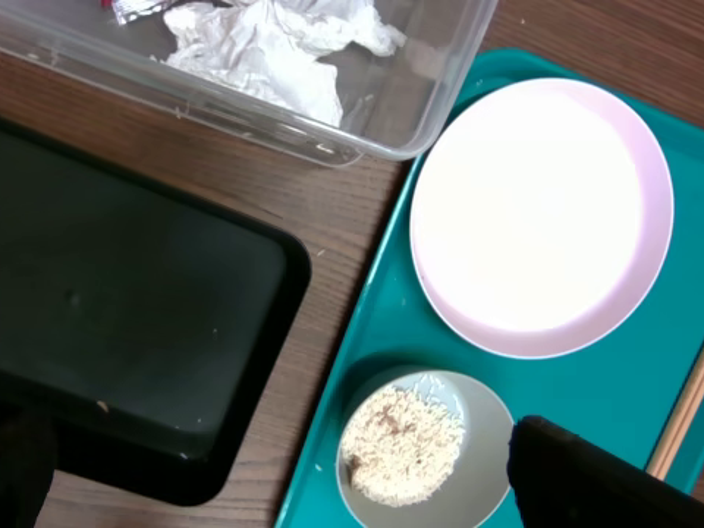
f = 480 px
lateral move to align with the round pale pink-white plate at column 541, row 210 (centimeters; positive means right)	18.0
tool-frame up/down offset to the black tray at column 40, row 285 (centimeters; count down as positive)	7.5
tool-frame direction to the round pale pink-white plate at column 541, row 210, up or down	down
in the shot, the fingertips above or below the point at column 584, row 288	below
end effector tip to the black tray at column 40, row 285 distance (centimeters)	26.7
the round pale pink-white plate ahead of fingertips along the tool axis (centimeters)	24.5
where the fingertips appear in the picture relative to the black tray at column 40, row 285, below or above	below
